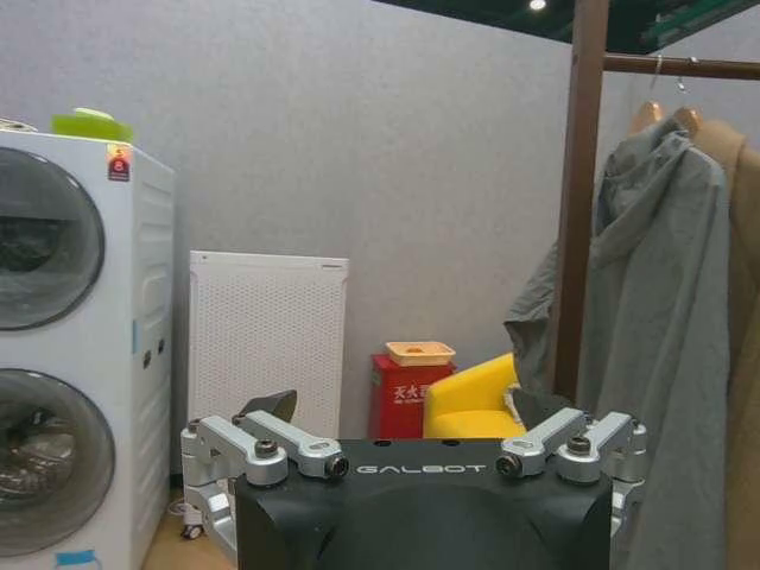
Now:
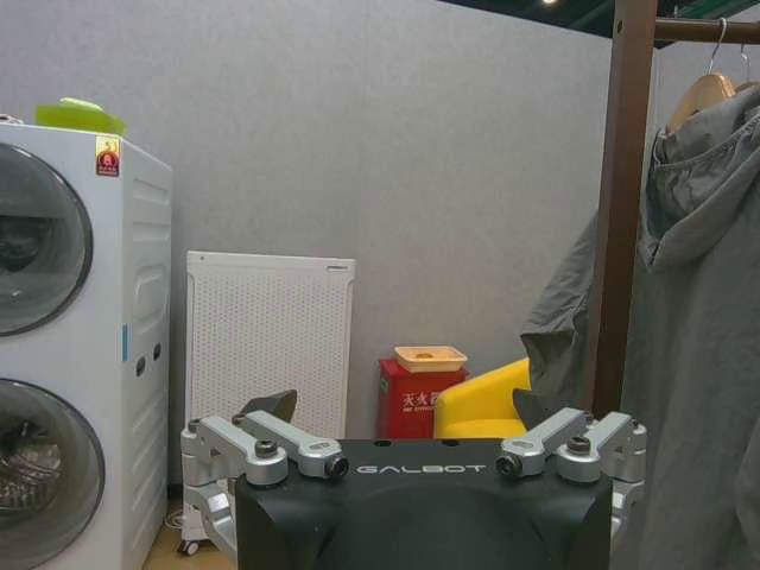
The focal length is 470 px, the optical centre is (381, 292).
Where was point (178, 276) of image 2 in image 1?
[180, 274]
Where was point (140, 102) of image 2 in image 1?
[143, 109]
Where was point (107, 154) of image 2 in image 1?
[118, 161]
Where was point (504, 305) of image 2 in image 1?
[490, 303]
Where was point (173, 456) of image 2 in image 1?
[176, 448]
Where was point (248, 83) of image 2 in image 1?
[246, 91]
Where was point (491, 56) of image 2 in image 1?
[477, 65]
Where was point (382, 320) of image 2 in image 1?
[375, 316]
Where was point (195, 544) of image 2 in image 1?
[197, 528]
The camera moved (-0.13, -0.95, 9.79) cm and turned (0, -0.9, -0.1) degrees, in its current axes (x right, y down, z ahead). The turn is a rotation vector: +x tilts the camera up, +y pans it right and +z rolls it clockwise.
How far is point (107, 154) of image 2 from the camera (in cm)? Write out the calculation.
In image 1: (118, 161)
Lens distortion: small
Corrected for the turn = (118, 161) rotated by (0, 0.9, 0.1) degrees = (128, 162)
Shift in x = 128 - 107 = 21 px
Pixels from centre = 128 - 381 = -253 px
Depth = (focal length * move right - pixels from centre * move ahead) / shift = (470 * (-0.13) - (-253) * 9.79) / 21 = (-61.1 - (-2476.87)) / 21 = 2415.77 / 21 = 115.0 cm
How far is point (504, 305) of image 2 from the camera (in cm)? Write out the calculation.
In image 1: (490, 303)
Lens distortion: small
Corrected for the turn = (490, 303) rotated by (0, 0.9, 0.1) degrees = (498, 303)
Shift in x = 498 - 504 = -6 px, too small to triangulate
Depth by eye ~ 226.3 cm
